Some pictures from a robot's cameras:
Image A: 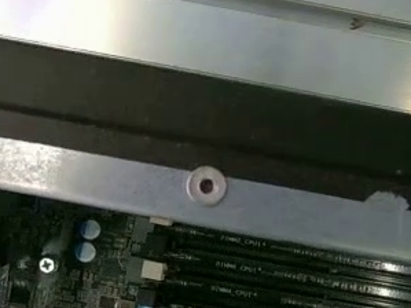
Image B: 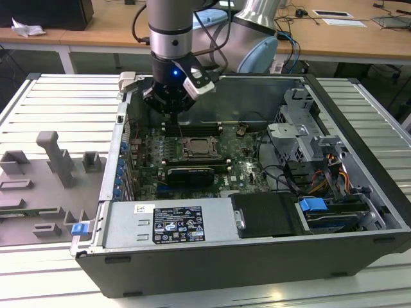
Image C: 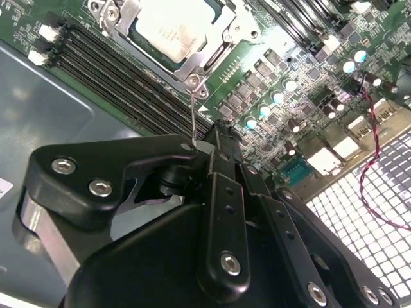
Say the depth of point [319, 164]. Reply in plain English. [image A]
The scene depth at point [319, 164] is 7.0 cm.
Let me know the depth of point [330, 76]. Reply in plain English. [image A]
The distance between the camera and point [330, 76] comes out to 25.1 cm.
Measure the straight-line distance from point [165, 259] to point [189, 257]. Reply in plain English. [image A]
The distance from point [165, 259] to point [189, 257] is 1.0 cm.
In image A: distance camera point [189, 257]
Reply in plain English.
The distance between the camera and point [189, 257] comes out to 21.1 cm.
